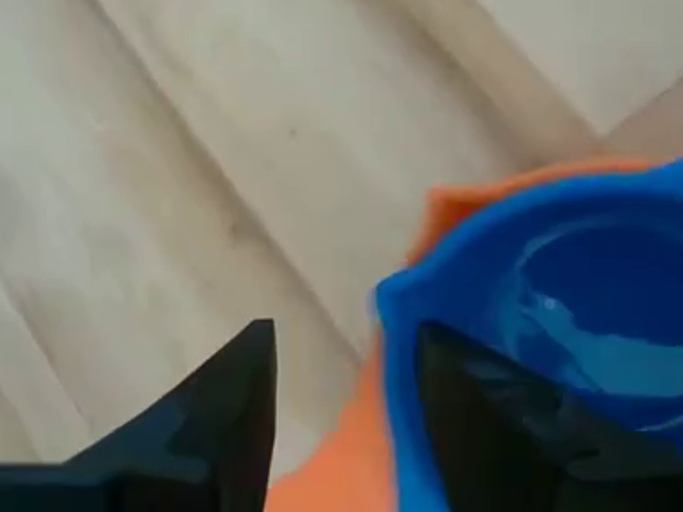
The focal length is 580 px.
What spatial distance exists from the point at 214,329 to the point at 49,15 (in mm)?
143

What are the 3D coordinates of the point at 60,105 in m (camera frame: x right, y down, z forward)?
(-0.115, -0.062, 0.228)

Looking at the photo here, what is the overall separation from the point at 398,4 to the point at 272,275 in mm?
93

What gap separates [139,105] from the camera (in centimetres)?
20.9

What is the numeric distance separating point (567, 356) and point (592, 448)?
82 mm

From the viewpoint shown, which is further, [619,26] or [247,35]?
[247,35]

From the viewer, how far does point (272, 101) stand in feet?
0.60

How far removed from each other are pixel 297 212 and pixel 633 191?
10.0 centimetres

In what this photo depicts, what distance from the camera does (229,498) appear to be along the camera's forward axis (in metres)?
0.06

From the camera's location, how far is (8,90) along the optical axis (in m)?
0.24

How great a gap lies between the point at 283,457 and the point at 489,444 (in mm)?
144

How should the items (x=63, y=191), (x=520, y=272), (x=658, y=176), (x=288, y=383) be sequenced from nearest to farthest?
(x=658, y=176) → (x=520, y=272) → (x=288, y=383) → (x=63, y=191)

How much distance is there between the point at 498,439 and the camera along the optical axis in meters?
0.07

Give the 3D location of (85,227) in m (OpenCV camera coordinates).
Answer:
(-0.107, -0.012, 0.234)

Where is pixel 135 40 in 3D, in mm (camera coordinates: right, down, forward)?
(-75, -78, 204)

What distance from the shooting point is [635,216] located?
12.5 centimetres

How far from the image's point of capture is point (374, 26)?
164 mm

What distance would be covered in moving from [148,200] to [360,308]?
93 millimetres

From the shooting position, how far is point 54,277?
0.25 m

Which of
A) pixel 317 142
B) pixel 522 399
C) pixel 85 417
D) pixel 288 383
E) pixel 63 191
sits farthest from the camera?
pixel 85 417

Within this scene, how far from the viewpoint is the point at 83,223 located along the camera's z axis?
0.23 m

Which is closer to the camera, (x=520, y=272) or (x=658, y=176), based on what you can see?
(x=658, y=176)
